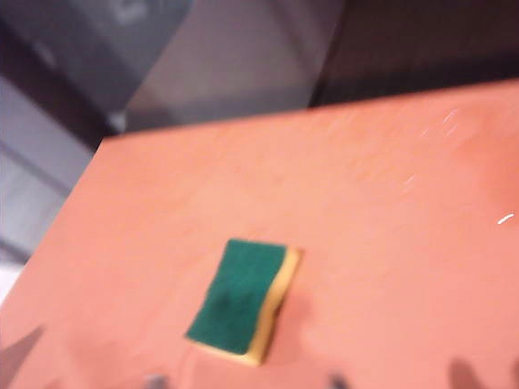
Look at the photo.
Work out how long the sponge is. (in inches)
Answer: about 4.0 inches
